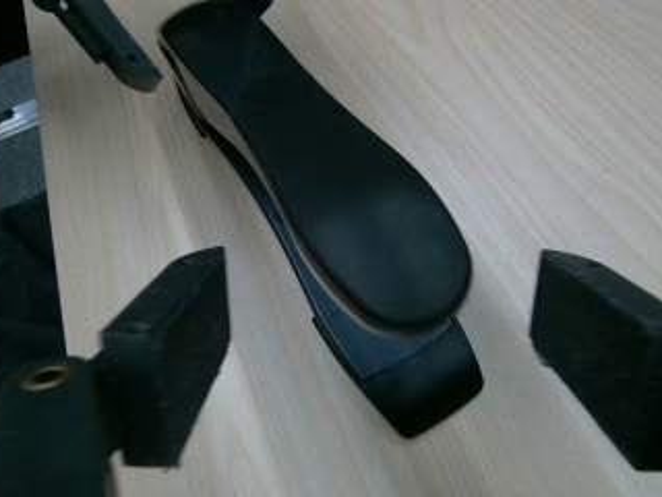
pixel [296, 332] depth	20.3 centimetres.
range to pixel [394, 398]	17.0 centimetres.
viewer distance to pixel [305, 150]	14.6 centimetres.
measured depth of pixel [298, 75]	17.0 centimetres.
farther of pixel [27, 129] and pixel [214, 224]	Pixel [27, 129].
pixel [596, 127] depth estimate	22.3 centimetres.
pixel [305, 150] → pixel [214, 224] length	10.6 centimetres.
